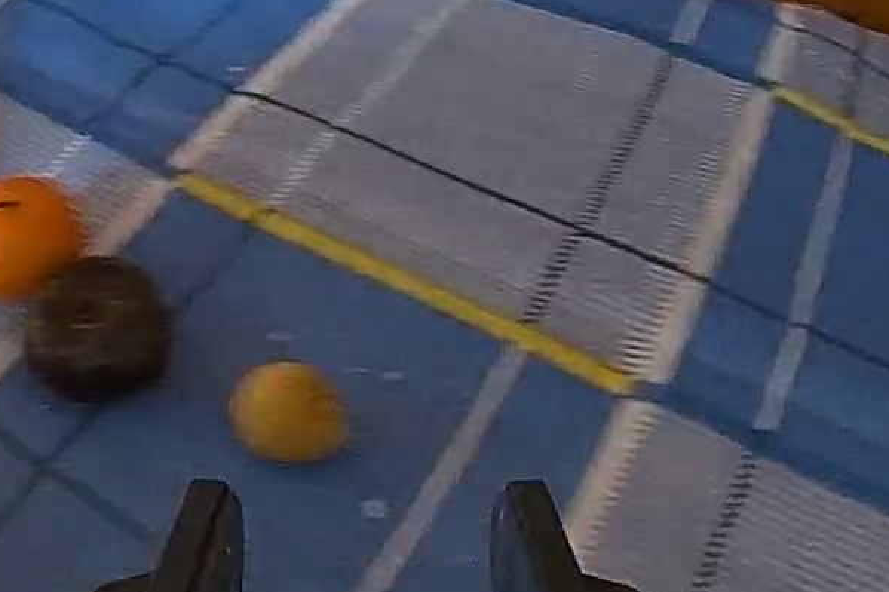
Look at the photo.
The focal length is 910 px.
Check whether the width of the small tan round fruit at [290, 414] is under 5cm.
Yes.
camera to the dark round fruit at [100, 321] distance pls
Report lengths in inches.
9.9in.
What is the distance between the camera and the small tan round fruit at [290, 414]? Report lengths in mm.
237mm.
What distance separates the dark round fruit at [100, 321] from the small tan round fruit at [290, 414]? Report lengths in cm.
6.2cm.
